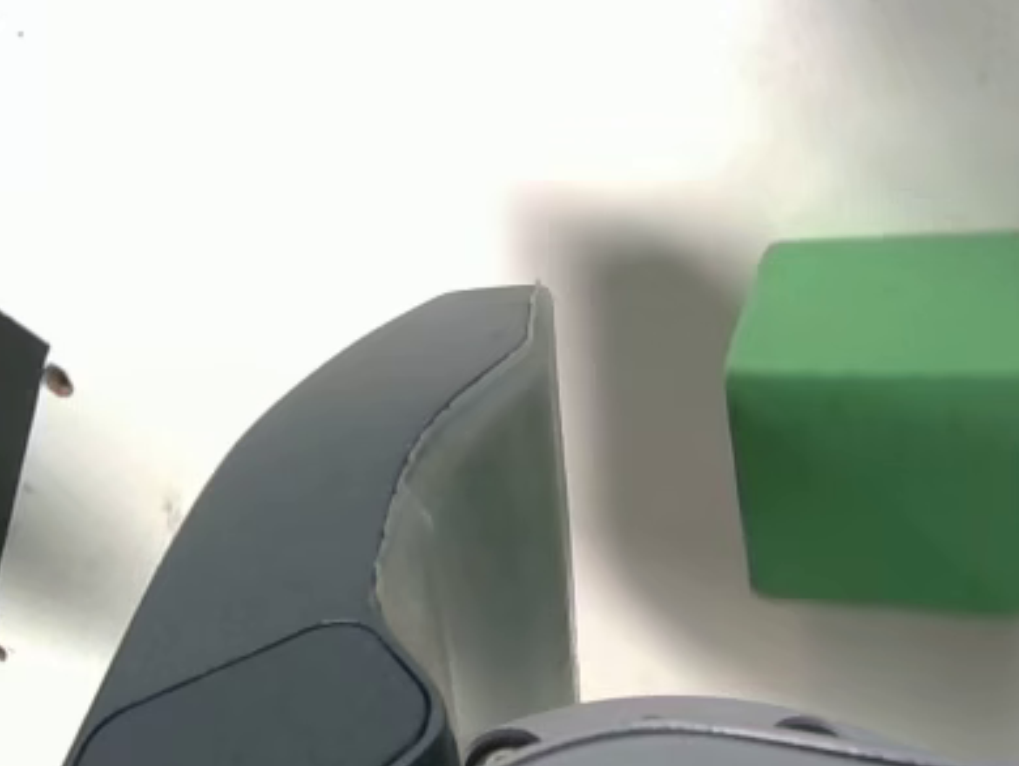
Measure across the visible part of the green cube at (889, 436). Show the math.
Physical size ≈ 5.3 cm
Edges: (889, 239), (889, 602)
Size in the image = 602 − 239 = 363 px
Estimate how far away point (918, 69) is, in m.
0.142
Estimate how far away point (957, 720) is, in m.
0.206
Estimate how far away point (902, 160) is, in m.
0.150
